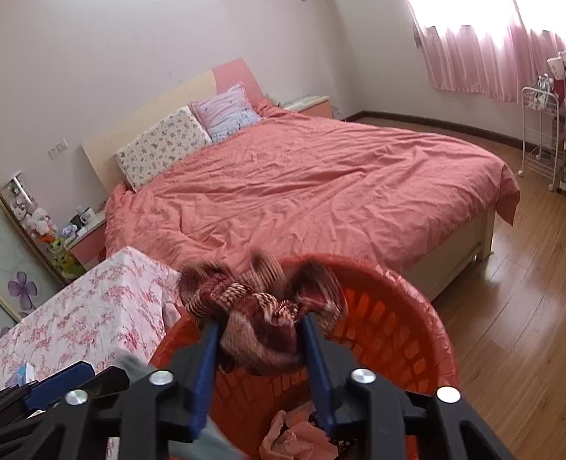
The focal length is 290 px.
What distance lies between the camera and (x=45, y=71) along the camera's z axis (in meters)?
1.423

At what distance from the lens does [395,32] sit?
1.951 m

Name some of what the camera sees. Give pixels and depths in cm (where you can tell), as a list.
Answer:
- wooden floor [535, 329]
- dark red patterned cloth [259, 315]: 11.5 cm

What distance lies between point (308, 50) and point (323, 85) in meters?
0.393

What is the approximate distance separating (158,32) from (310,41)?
1.414 meters

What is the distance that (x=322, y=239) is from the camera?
70.6 cm

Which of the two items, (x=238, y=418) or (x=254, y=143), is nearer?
(x=238, y=418)

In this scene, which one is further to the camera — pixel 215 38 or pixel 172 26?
pixel 215 38

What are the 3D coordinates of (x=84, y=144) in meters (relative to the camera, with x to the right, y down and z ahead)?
(-1.502, -0.696, 1.770)

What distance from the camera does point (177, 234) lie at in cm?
100.0

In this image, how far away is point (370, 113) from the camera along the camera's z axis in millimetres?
2832

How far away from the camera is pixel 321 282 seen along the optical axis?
134 mm

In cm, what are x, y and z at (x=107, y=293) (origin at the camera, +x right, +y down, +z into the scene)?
(-26.7, 9.3, 37.6)

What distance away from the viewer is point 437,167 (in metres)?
0.810

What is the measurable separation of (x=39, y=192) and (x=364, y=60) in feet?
10.475

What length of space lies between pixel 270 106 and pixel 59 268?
219.6 centimetres

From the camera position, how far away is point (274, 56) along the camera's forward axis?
7.568 feet

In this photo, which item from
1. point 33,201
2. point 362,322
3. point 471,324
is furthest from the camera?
point 33,201
